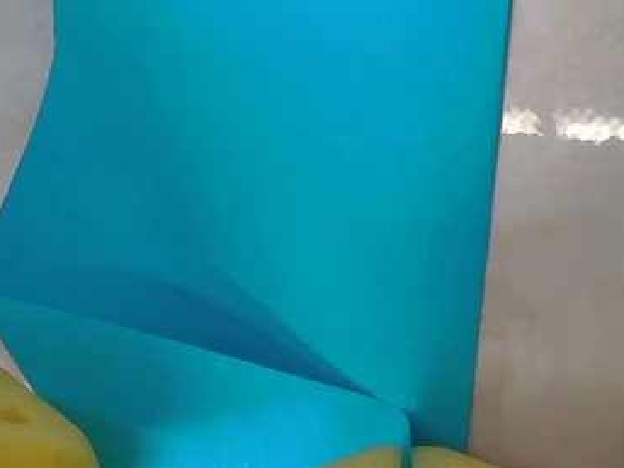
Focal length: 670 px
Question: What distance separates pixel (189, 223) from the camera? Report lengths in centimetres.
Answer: about 11.6 centimetres

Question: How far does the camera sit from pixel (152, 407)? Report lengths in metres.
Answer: about 0.135 metres

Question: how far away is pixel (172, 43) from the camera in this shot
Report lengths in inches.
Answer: about 4.4 inches

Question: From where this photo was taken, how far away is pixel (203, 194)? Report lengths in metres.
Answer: about 0.113 metres

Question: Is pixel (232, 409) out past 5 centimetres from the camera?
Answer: yes

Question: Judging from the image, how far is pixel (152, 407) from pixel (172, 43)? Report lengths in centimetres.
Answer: about 6.9 centimetres

